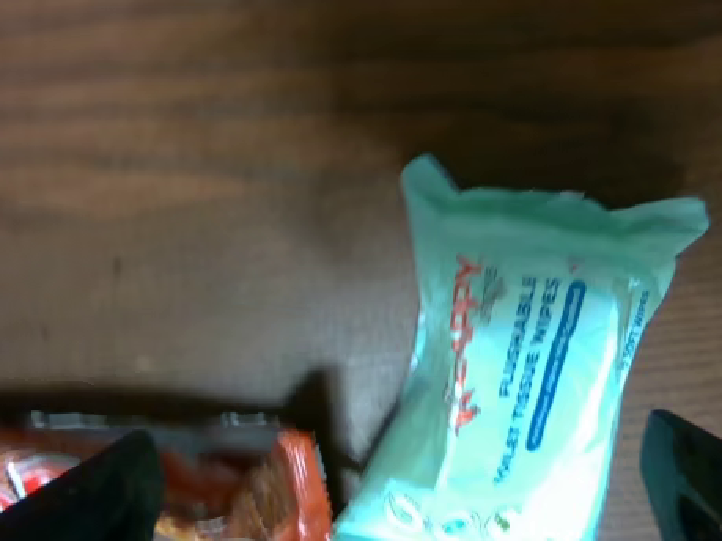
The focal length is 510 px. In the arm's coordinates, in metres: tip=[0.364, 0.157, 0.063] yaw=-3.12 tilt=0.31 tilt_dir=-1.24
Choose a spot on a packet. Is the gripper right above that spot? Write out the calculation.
Packet: at (545, 268)
Going straight down, the gripper lands at: (411, 374)
Gap right in the picture: about 0.034 m
Gap up in the picture: about 0.033 m
Picture right, in the arm's axes = (cos(yaw), sin(yaw)) = (cos(-3.12), sin(-3.12)) = (-1.000, -0.022)
Picture up, in the arm's axes = (-sin(yaw), cos(yaw)) = (0.022, -1.000)
Move = gap right * picture right + gap up * picture up = 0.034 * (-1.000, -0.022) + 0.033 * (0.022, -1.000) = (-0.033, -0.034) m
Target = tip + move = (0.364, 0.157) + (-0.033, -0.034) = (0.331, 0.123) m
Distance to move = sqrt((-0.033)^2 + (-0.034)^2) = 0.047 m
Lined up (within 0.02 m)? 0.047 >= 0.02, so no
